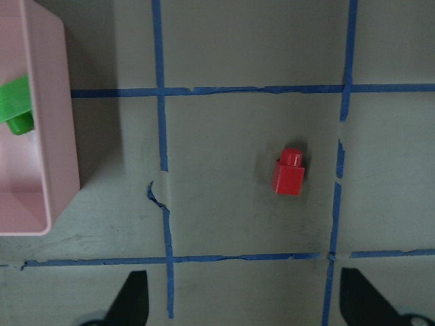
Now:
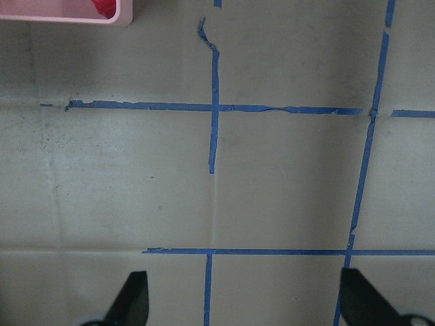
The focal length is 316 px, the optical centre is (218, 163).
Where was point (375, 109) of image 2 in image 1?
[333, 253]
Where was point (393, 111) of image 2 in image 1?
[352, 253]
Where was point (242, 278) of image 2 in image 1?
out of view
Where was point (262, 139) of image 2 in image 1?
[220, 285]
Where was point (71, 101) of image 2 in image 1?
[26, 261]
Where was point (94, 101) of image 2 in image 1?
[49, 260]
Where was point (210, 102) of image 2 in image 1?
[164, 255]
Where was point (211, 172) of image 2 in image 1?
[170, 317]
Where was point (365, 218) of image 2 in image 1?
out of view
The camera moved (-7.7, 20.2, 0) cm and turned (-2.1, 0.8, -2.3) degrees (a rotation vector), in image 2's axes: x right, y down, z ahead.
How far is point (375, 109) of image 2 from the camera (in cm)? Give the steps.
Match in image 1: (333, 253)
Lens distortion: small
Without the rotation = (333, 253) rotated by (2.1, -0.8, 2.3) degrees = (324, 245)
Shift in y = 245 − 109 = 136 px
Pixels from centre = 245 − 163 = 82 px
Depth = (focal length × move down − pixels from centre × move ahead) / shift = (316 × 20.2 − 82 × 0) / 136 = (6383.2 − 0) / 136 = 6383.2 / 136 = 46.9 cm
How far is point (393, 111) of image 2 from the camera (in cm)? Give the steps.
Match in image 1: (352, 253)
Lens distortion: small
Without the rotation = (352, 253) rotated by (2.1, -0.8, 2.3) degrees = (342, 245)
Shift in y = 245 − 111 = 134 px
Pixels from centre = 245 − 163 = 82 px
Depth = (focal length × move down − pixels from centre × move ahead) / shift = (316 × 20.2 − 82 × 0) / 134 = (6383.2 − 0) / 134 = 6383.2 / 134 = 47.6 cm
